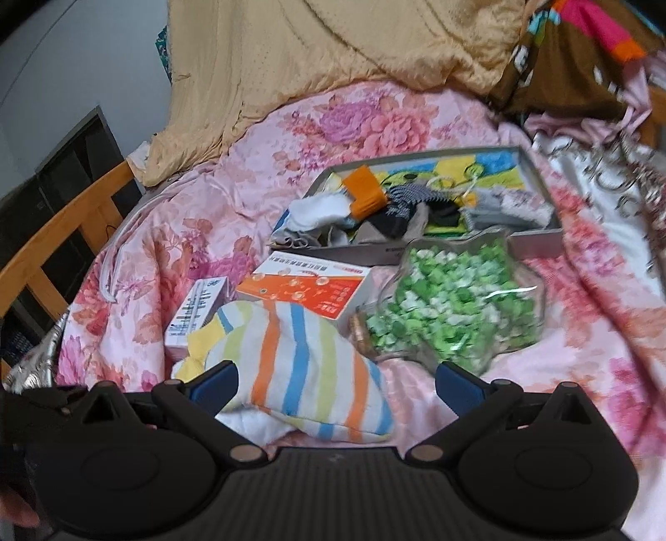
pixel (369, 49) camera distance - 595 mm.
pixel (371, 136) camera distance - 585 mm.
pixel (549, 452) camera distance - 47 mm.
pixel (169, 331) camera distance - 317 mm.
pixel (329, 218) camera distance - 376 mm.
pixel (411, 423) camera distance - 213 mm.
